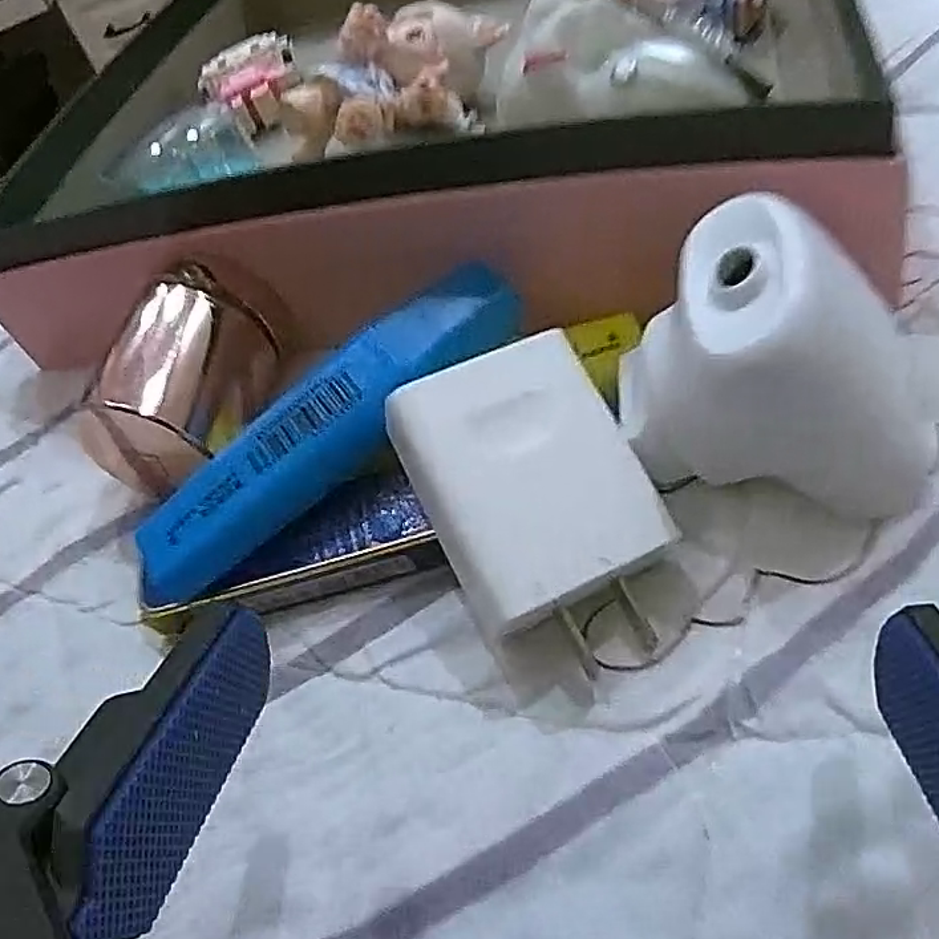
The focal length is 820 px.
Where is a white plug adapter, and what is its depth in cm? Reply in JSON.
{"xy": [537, 493], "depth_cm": 14.8}
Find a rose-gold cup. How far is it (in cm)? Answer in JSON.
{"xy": [178, 380], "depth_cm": 18.3}
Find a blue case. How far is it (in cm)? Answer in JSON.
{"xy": [331, 433], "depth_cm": 16.7}
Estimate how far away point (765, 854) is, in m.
0.119
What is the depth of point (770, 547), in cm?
15.7
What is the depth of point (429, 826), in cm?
13.5
